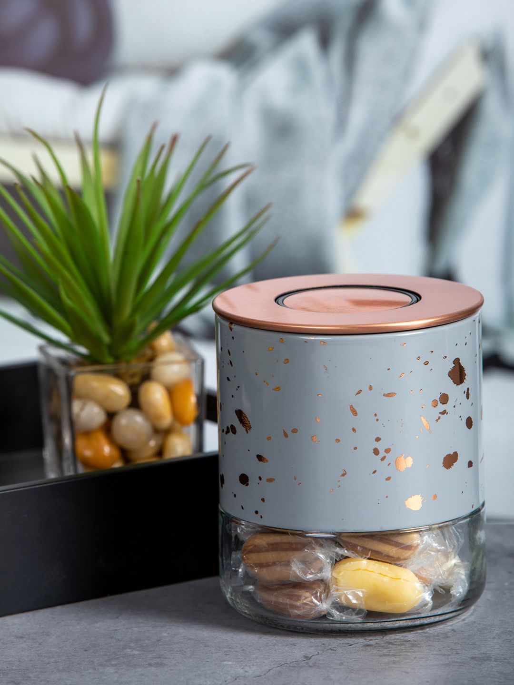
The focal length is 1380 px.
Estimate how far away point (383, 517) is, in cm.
52.2
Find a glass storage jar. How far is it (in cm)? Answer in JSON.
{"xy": [351, 450], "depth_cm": 51.9}
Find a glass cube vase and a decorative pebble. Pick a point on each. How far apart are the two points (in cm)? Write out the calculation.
Glass cube vase: pixel (120, 409), depth ~ 60.8 cm
Decorative pebble: pixel (103, 390), depth ~ 60.5 cm
Difference across the image ~ 1.1 cm
Depth difference = 60.8 - 60.5 = 0.3 cm
Distance = sqrt(difference across the image**2 + depth difference**2) = sqrt(1.1**2 + 0.3**2) = 1.1 cm
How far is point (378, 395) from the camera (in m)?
0.517
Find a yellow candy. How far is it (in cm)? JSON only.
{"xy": [376, 585], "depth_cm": 52.4}
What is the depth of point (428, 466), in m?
0.526
